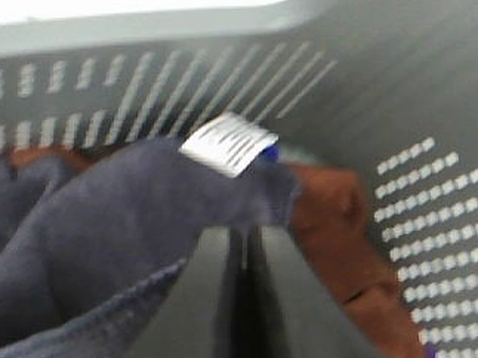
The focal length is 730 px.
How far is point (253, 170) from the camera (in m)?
0.309
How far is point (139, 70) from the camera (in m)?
0.268
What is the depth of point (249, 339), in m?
0.107
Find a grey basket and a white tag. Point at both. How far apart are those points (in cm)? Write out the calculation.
Grey basket: pixel (428, 71), depth ≈ 30.4 cm
White tag: pixel (228, 142), depth ≈ 30.2 cm
Offset across the image ≈ 8.8 cm
Depth offset = 30.4 - 30.2 = 0.2 cm
Distance = sqrt(offset across the image^2 + depth offset^2) = sqrt(8.8^2 + 0.2^2) = 8.8 cm
